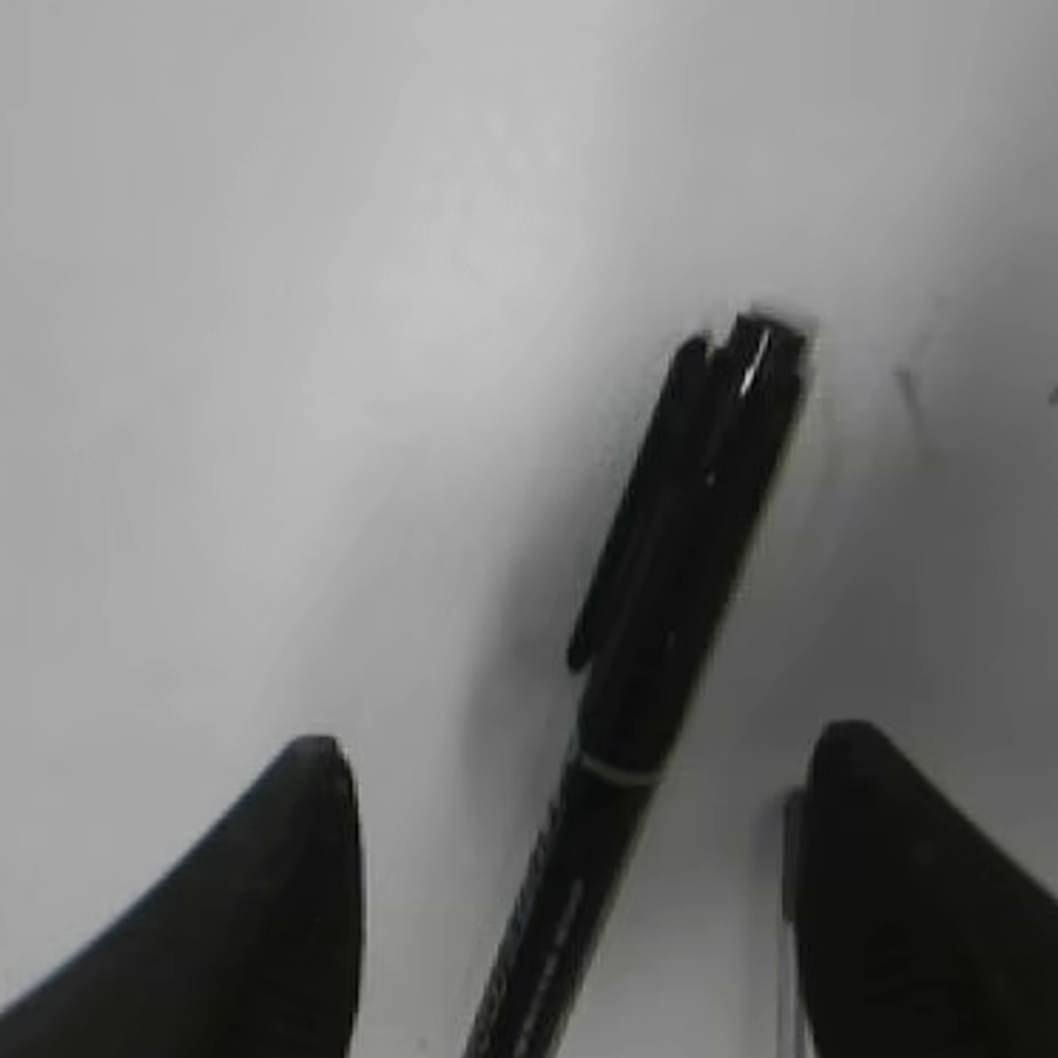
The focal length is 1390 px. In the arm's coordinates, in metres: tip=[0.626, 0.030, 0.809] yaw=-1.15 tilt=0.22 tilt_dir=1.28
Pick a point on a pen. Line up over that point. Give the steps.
Pen: pixel (621, 775)
Where the gripper would land: (609, 760)
Error right in the image ≈ 0.001 m
Error up in the image ≈ -0.002 m
Image right, in the arm's axes = (cos(yaw), sin(yaw)) = (cos(-1.15), sin(-1.15)) = (0.408, -0.913)
Image up, in the arm's axes = (-sin(yaw), cos(yaw)) = (0.913, 0.408)
Move = error right · image right + error up · image up = 0.001 · (0.408, -0.913) + (-0.002) · (0.913, 0.408) = (-0.001, -0.002) m
Target = tip + move = (0.626, 0.030) + (-0.001, -0.002) = (0.625, 0.028) m
Length of the move = √((-0.001)² + (-0.002)²) = 0.002 m
Lined up to begin with (within 0.02 m)? 0.002 < 0.02, so yes
